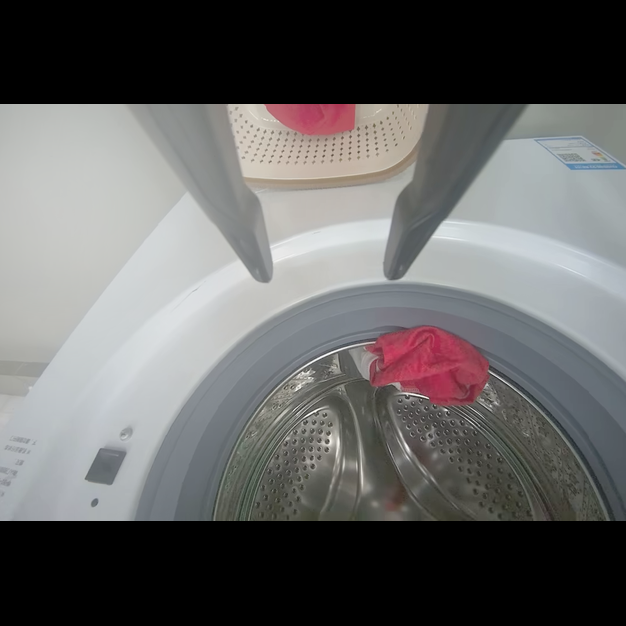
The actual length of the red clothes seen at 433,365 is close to 12cm.
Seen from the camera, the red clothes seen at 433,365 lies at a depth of 27cm.
